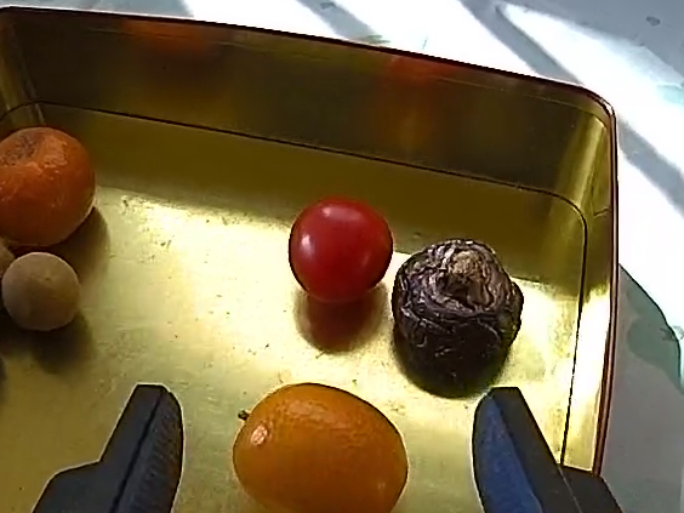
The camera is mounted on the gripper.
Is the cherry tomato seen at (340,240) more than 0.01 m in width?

yes

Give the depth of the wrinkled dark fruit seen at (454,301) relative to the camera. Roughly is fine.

~0.20 m

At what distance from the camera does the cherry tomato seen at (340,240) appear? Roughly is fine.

~0.21 m

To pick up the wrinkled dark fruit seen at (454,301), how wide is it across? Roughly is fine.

~0.04 m

